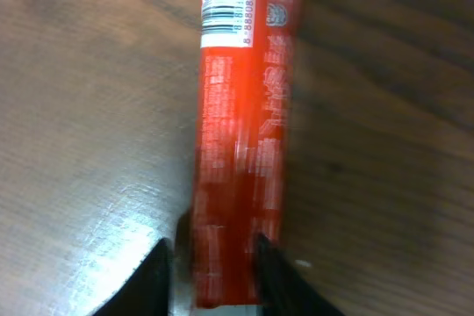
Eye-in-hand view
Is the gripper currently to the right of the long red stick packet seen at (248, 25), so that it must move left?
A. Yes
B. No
B. No
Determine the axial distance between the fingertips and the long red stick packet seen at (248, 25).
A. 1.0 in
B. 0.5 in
A. 1.0 in
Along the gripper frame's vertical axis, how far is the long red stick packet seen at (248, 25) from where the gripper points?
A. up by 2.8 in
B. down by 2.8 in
A. up by 2.8 in
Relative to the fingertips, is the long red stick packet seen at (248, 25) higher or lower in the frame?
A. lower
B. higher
B. higher
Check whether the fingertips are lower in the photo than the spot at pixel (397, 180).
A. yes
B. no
A. yes
